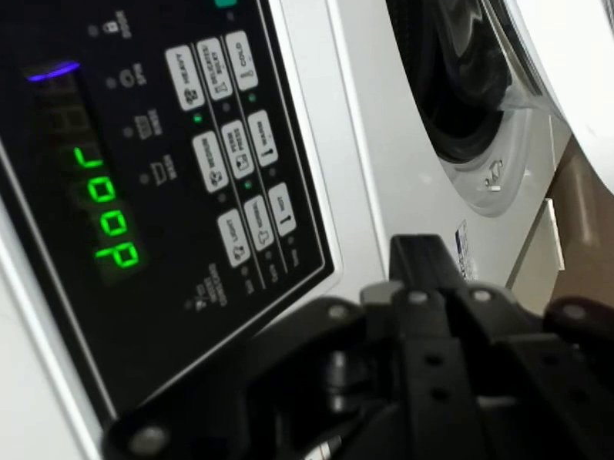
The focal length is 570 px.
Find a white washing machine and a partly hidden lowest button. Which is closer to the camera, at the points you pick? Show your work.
White washing machine: pixel (131, 160), depth: about 20.4 cm
Partly hidden lowest button: pixel (230, 222), depth: about 23.9 cm
Compare the depths: 20.4 < 23.9
Closer to the camera: white washing machine
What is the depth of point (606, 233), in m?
1.09
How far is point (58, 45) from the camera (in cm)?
18.3
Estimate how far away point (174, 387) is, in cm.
9.8
